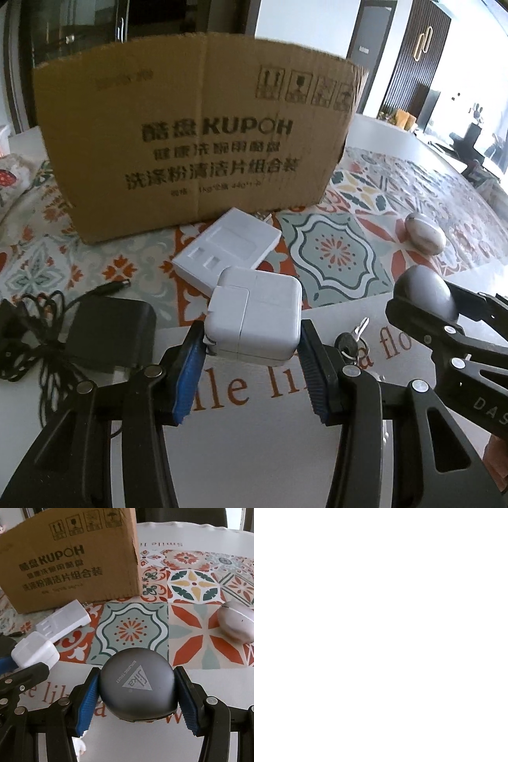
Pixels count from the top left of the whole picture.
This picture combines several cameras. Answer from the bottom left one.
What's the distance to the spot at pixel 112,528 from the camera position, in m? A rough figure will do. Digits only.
0.14
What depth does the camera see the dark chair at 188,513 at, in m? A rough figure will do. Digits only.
0.55
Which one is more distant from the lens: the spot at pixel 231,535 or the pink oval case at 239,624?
spot at pixel 231,535
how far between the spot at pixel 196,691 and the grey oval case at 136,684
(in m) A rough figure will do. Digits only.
0.04
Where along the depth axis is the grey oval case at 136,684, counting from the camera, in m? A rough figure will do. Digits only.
0.10
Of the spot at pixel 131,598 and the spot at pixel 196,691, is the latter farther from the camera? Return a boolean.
False
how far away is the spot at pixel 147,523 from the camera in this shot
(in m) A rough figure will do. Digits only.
0.49
